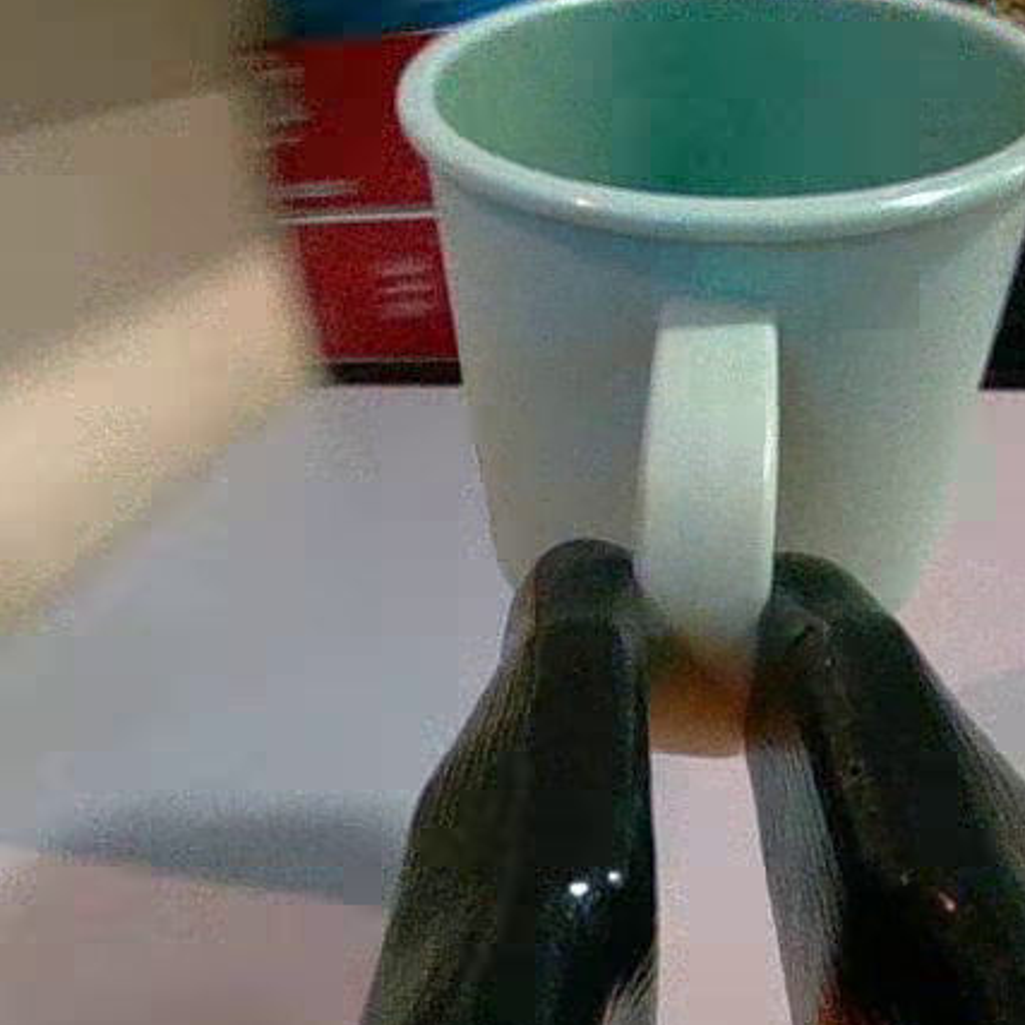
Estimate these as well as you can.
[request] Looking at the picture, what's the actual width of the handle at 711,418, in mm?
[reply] 11mm
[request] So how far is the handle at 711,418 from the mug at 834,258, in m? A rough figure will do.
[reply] 0.02m
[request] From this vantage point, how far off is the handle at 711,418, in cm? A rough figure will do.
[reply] 8cm
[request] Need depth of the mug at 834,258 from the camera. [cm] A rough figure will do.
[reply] 9cm
